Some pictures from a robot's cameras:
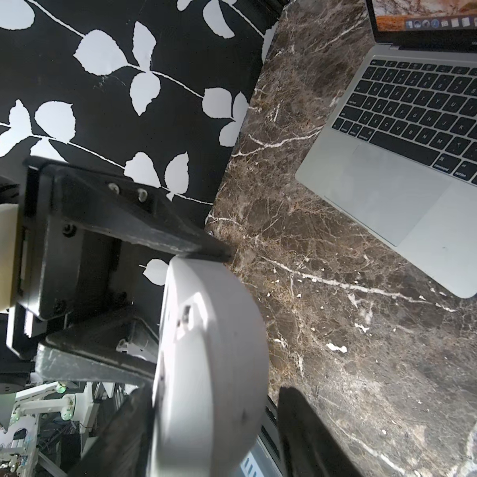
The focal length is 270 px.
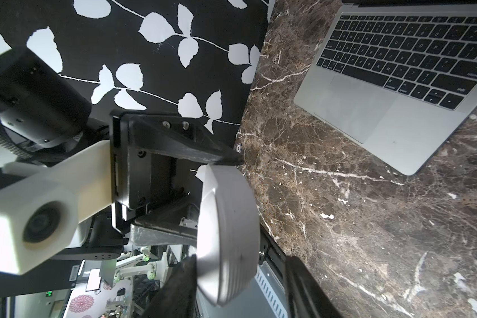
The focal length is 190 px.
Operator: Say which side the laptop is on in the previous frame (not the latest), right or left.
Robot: Right
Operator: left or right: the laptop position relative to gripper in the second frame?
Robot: Right
